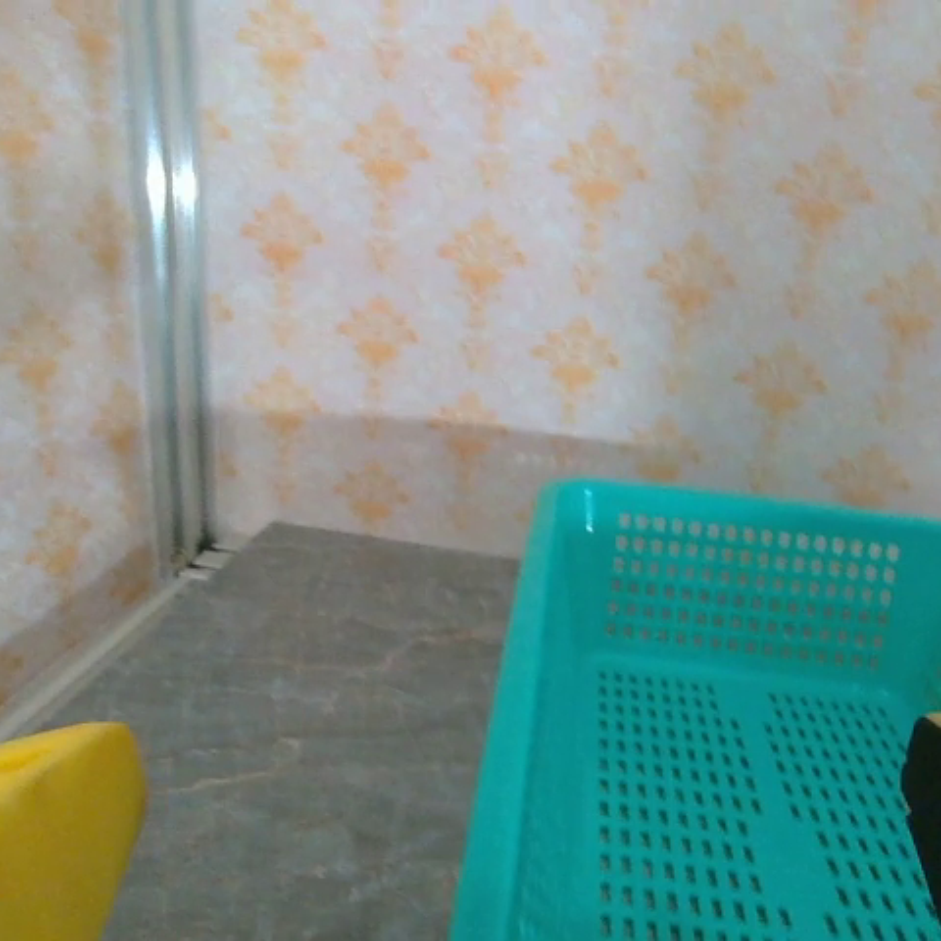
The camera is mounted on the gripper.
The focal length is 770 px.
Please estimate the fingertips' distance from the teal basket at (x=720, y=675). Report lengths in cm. 39.6
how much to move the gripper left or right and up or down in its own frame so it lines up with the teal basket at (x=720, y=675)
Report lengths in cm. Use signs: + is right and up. 11.9, -23.8
